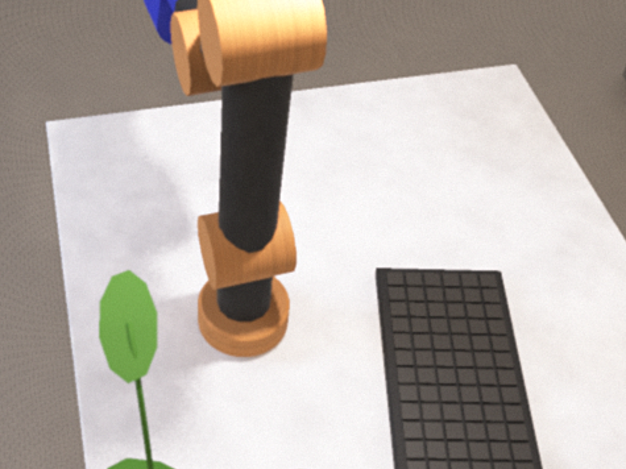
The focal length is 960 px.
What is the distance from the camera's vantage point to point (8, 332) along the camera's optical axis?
1.744m

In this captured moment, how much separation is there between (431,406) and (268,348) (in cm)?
16.2

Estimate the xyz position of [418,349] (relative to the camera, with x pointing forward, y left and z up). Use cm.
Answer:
(93.0, -10.0, -11.0)

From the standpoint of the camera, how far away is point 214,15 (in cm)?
62.8

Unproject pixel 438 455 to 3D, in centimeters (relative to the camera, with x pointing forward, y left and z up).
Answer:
(85.7, -10.9, -19.3)

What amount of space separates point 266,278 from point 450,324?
19.7 centimetres

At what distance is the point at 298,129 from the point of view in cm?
113.7

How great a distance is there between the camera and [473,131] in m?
1.159

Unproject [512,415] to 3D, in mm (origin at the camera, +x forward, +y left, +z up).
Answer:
(889, -180, -164)

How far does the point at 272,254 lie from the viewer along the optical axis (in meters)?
0.836

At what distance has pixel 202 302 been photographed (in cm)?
92.0

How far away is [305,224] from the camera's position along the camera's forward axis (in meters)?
1.041

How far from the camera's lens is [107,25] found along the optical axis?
234.4 centimetres

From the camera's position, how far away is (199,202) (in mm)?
1050
